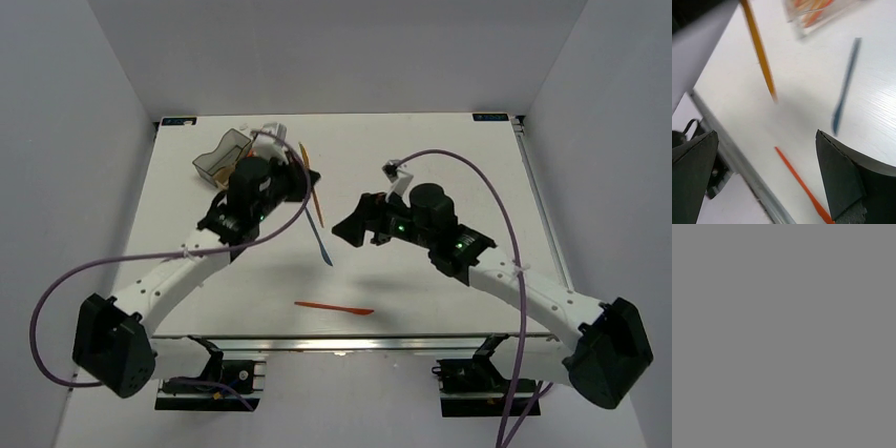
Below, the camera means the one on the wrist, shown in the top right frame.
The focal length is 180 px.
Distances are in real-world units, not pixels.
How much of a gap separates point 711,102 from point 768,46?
260mm

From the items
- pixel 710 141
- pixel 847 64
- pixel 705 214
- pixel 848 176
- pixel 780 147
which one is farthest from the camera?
pixel 705 214

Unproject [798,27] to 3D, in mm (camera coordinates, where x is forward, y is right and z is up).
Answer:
(446, 34, 205)

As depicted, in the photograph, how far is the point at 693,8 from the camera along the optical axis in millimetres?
134

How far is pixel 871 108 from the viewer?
0.312m

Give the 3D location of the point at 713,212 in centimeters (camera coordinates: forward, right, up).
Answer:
(45.6, -18.2, -25.9)

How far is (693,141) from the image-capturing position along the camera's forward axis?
4.41 inches

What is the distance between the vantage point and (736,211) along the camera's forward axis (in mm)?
416

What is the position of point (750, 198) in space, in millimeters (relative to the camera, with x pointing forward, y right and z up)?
(403, -76, -194)

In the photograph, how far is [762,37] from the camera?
0.514 metres

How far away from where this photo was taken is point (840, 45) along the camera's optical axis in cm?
37.1

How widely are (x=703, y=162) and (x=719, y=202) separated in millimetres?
404

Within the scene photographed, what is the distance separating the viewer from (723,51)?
61.2 cm

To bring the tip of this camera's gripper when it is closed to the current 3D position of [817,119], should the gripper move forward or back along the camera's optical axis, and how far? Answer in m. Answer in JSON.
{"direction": "forward", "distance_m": 0.212}

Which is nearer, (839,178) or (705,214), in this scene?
(839,178)

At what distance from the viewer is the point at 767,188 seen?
0.389 metres

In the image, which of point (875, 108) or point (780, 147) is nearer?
point (875, 108)

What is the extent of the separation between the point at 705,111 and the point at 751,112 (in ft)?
0.725

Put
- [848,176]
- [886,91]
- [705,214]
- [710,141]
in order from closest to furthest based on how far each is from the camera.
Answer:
[848,176]
[710,141]
[886,91]
[705,214]

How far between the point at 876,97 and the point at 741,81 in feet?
1.159

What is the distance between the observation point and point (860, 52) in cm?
34.6

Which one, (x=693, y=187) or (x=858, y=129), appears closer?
(x=693, y=187)

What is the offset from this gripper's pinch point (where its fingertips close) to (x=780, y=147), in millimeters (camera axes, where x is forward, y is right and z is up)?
(246, 5, -57)

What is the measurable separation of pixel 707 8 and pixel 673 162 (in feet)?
0.386

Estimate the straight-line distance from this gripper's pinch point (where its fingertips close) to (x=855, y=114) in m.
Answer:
0.223

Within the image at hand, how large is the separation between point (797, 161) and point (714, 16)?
0.575 m

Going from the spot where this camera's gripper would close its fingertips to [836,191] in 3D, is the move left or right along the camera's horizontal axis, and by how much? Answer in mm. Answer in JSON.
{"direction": "right", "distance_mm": 44}
